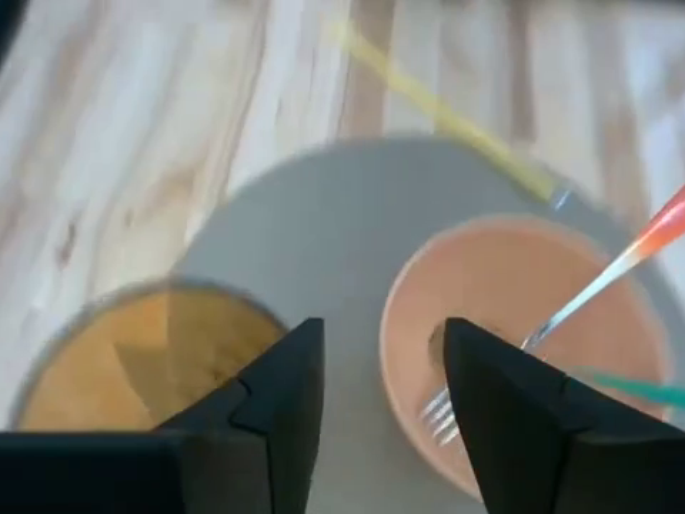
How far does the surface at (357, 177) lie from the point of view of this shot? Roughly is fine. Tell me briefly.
The z-distance from the camera to the surface at (357, 177) is 36 centimeters.

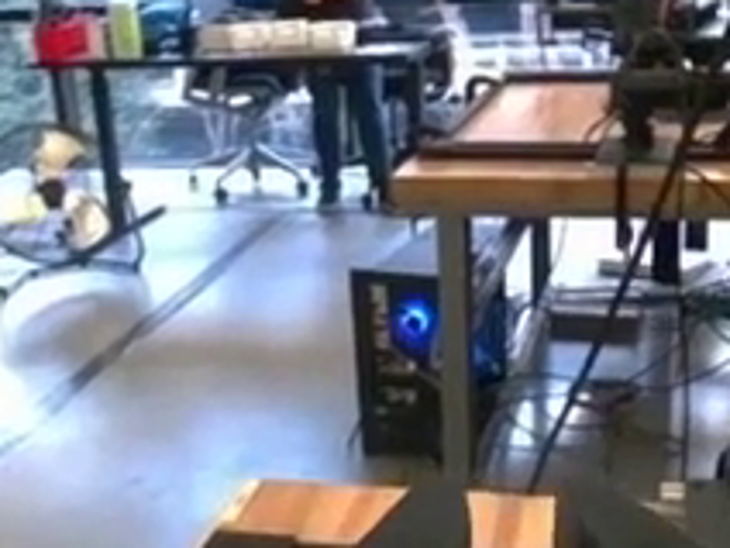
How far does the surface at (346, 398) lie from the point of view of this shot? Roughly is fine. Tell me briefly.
The z-distance from the camera to the surface at (346, 398) is 308 centimeters.

